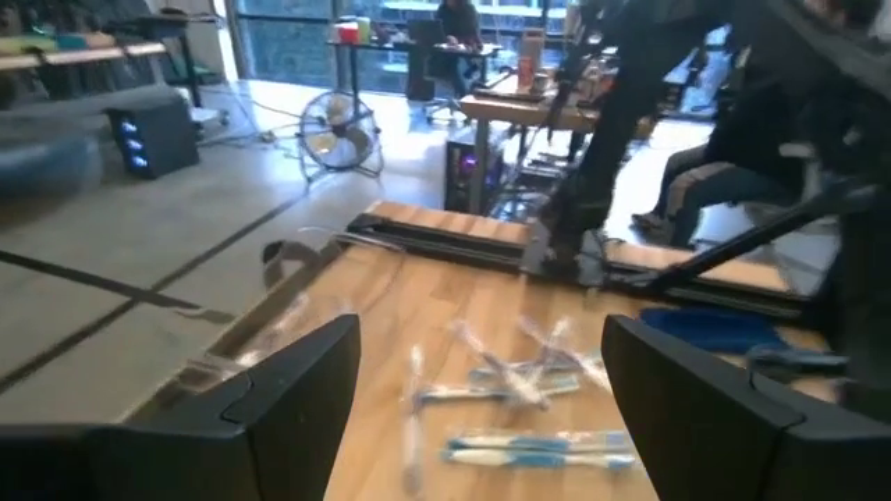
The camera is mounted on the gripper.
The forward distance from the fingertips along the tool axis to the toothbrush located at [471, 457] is 25 cm.
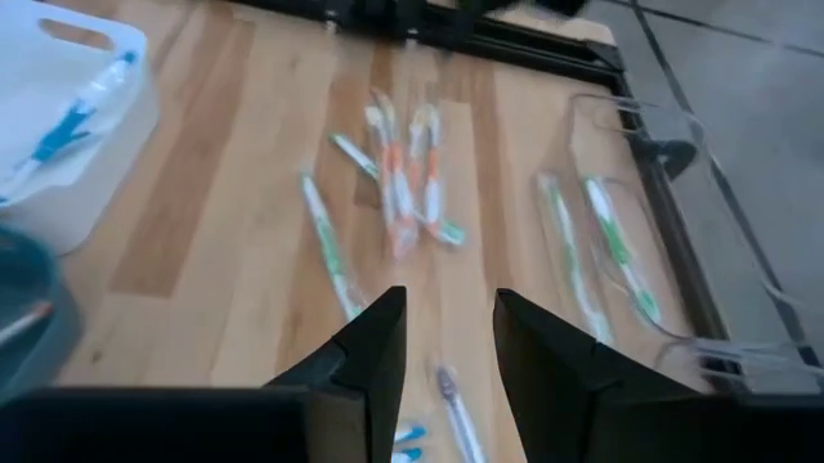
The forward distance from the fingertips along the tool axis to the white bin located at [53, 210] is 17 cm.
